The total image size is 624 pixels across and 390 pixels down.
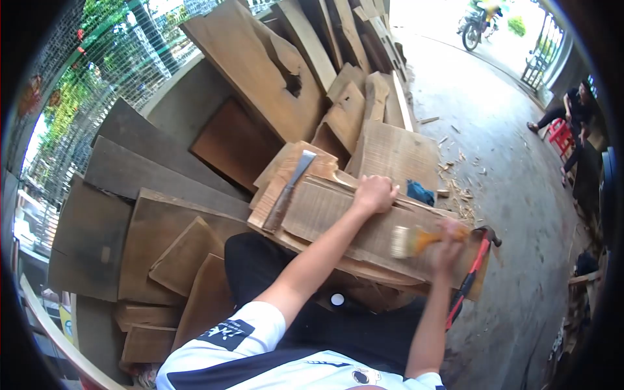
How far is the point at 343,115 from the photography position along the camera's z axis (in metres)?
0.877

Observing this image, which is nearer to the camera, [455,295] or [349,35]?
[455,295]

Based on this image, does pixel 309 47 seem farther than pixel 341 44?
No

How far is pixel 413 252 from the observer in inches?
15.69

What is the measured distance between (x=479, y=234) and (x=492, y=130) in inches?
56.93

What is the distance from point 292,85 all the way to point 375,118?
0.489 m

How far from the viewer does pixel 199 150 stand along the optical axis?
564mm

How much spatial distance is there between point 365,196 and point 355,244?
0.366 feet

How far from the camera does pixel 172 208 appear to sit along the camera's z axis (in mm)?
457

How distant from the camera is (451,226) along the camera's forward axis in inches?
12.40

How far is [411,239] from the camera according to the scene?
1.351 feet

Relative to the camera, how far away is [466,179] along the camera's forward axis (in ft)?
3.312

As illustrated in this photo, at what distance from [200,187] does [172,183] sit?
0.408ft

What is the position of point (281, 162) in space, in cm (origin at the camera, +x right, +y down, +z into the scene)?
(-8.4, -10.8, 58.5)

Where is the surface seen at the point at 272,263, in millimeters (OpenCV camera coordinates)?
(-107, 184, 549)

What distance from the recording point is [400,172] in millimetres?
718

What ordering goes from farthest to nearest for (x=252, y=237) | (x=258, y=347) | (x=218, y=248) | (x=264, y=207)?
1. (x=218, y=248)
2. (x=252, y=237)
3. (x=264, y=207)
4. (x=258, y=347)

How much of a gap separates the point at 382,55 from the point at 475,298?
1.523 metres

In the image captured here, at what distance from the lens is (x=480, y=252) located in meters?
0.404

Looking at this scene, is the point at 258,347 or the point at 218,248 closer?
the point at 258,347

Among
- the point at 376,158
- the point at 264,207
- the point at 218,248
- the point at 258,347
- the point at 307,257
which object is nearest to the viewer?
the point at 258,347

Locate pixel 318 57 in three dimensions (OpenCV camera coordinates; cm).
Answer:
(3.7, -62.7, 72.9)

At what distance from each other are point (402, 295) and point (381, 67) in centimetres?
149.0
